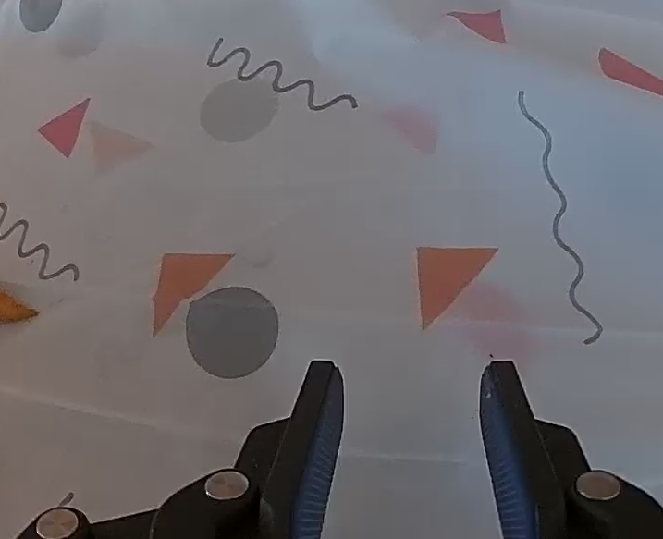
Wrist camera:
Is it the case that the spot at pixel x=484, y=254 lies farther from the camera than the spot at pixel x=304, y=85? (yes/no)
no
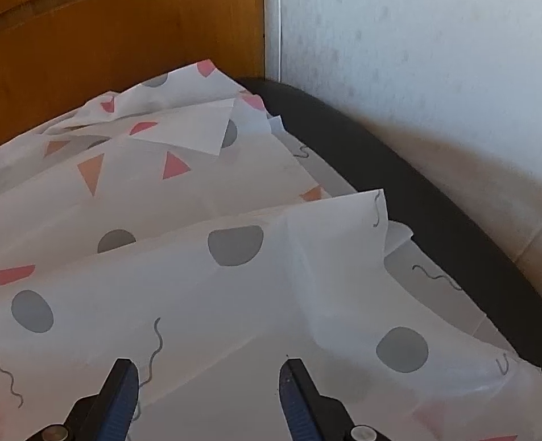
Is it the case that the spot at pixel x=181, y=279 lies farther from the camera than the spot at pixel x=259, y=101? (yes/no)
no
